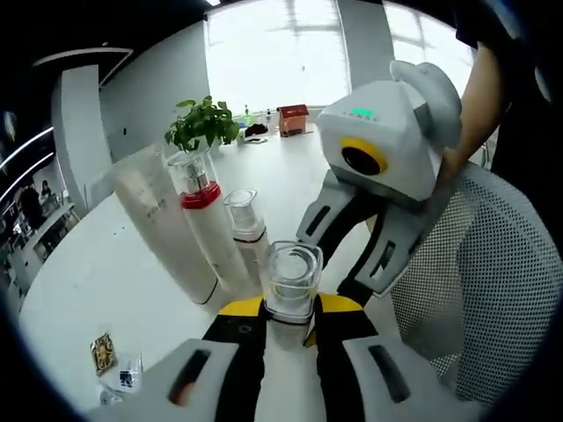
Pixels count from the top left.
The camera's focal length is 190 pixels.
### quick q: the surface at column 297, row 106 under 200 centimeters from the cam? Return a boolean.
true

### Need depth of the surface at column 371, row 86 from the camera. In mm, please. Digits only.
76

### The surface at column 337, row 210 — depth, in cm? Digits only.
13.7

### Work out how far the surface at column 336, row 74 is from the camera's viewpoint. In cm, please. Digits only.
178.9

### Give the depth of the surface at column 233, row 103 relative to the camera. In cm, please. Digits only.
204.0

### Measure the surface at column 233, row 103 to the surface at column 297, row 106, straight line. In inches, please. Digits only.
55.5

